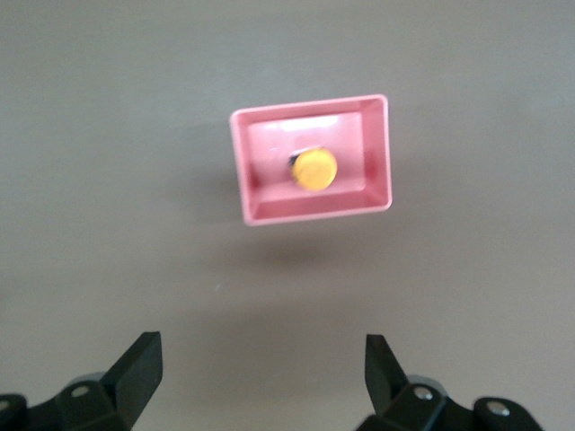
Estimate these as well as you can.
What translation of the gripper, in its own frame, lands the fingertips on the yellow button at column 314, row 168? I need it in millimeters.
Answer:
35 to the right, 86 up, 167 forward
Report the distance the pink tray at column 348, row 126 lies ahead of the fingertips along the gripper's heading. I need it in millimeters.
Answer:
243
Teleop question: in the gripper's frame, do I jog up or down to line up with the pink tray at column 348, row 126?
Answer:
up
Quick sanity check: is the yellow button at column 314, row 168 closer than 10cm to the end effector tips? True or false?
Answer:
false
